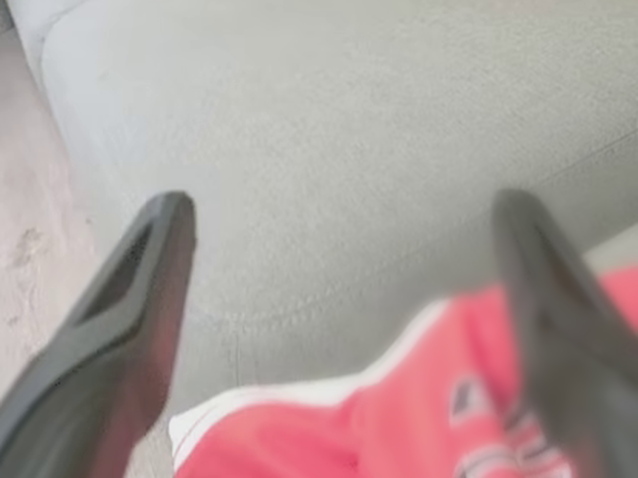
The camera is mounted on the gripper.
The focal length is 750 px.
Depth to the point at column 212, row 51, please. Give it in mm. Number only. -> 777
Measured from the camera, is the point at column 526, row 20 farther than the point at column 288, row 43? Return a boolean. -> false
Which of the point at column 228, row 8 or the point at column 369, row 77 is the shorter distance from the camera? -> point at column 369, row 77
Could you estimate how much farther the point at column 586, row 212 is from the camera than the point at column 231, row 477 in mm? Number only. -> 184
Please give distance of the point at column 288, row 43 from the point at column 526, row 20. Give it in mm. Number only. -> 229
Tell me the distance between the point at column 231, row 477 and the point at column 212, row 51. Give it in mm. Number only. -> 566
